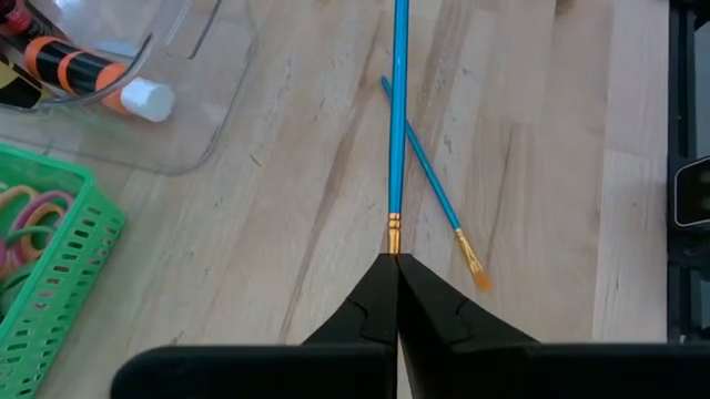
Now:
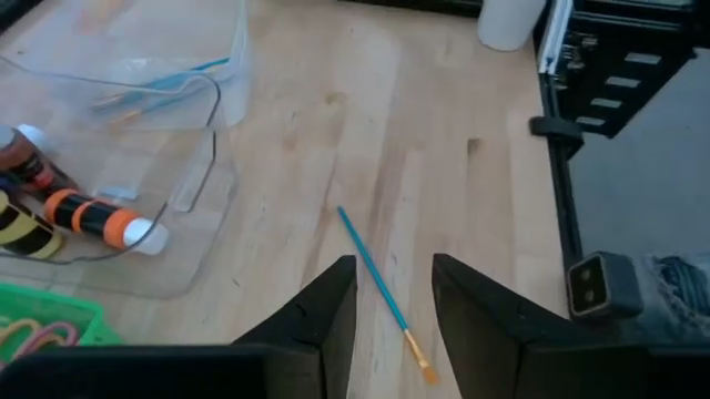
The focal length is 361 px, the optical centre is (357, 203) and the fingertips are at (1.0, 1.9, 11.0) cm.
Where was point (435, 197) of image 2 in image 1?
[506, 71]
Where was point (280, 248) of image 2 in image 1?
[308, 124]
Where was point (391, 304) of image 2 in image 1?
[441, 198]
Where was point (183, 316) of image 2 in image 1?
[194, 196]
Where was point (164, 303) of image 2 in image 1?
[172, 179]
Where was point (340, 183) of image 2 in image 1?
[384, 48]
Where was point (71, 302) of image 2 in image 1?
[70, 169]
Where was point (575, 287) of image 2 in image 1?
[682, 194]
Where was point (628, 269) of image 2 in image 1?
out of view
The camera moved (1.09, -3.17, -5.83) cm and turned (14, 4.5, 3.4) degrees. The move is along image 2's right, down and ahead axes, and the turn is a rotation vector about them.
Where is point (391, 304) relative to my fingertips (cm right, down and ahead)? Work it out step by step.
In image 1: (441, 198)
Lens distortion: small
Corrected for the turn = (441, 198) rotated by (-14, -4.5, -3.4) degrees = (415, 283)
Parallax in x = 415 - 391 = 24 px
Pixels from centre = 415 - 357 = 58 px
Depth = (focal length * move right - pixels from centre * move ahead) / parallax = (361 * 1.09 - 58 * (-5.83)) / 24 = (393.49 - (-338.14)) / 24 = 731.63 / 24 = 30.5 cm
Right of the camera = (x - centre x) * depth / focal length = (391 - 357) * 30.5 / 361 = 2.9 cm
Down from the camera = (y - centre y) * depth / focal length = (304 - 203) * 30.5 / 361 = 8.5 cm
Offset = (right, down, depth) - fingertips = (2.9, 8.5, 30.5) - (1.0, 1.9, 11.0) = (1.9, 6.6, 19.5) cm
Between the fingers? no
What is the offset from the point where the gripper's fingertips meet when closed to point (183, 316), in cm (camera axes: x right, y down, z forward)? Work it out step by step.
In image 1: (194, 196)
Lens distortion: small
Corrected for the turn = (194, 196) rotated by (-14, -4.5, -3.4) degrees = (156, 299)
Parallax in x = 156 - 183 = -27 px
Pixels from centre = 156 - 357 = -201 px
Depth = (focal length * move right - pixels from centre * move ahead) / parallax = (361 * 1.09 - (-201) * (-5.83)) / (-27) = (393.49 - 1171.83) / (-27) = -778.34 / (-27) = 28.8 cm
Right of the camera ≈ -14.1 cm
Down from the camera ≈ 9.1 cm
Offset = (right, down, depth) - fingertips = (-14.1, 9.1, 28.8) - (1.0, 1.9, 11.0) = (-15.1, 7.2, 17.8) cm
Between the fingers? no
